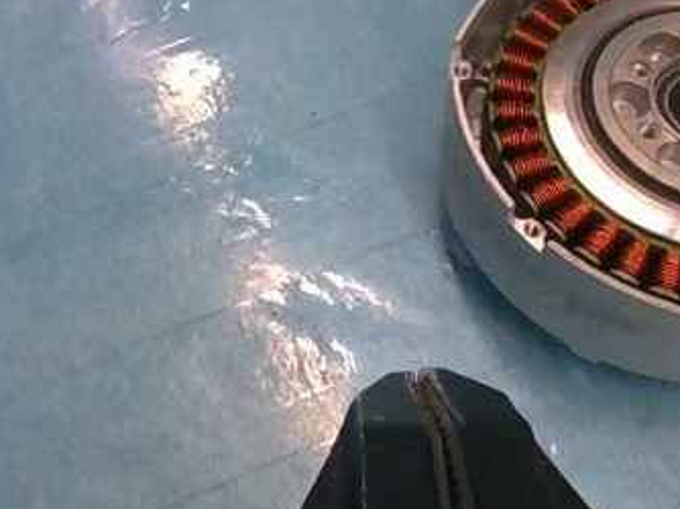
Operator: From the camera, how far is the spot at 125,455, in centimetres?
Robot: I'd say 14.6 cm.
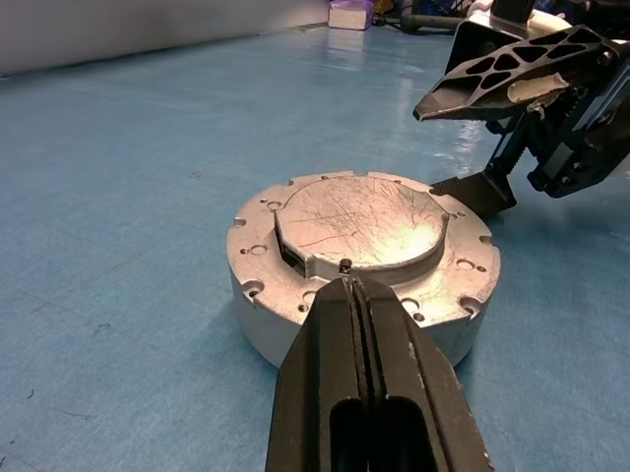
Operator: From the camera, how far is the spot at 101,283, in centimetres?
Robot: I'd say 16.6 cm.
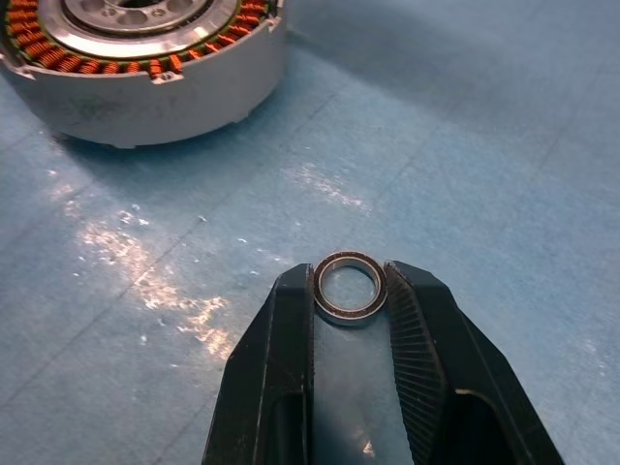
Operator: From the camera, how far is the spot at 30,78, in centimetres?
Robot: I'd say 9.5 cm.
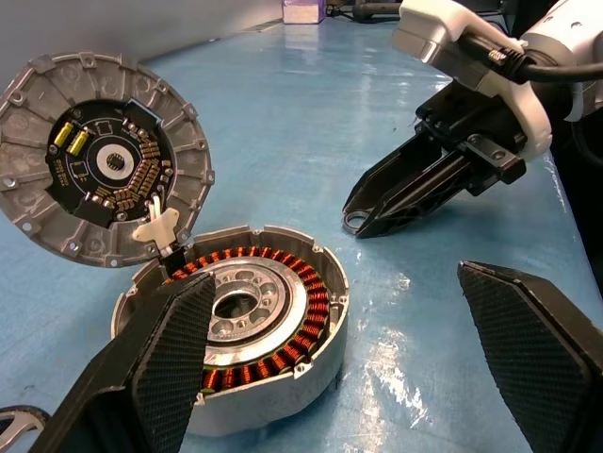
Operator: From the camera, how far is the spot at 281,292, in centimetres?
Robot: I'd say 15.5 cm.
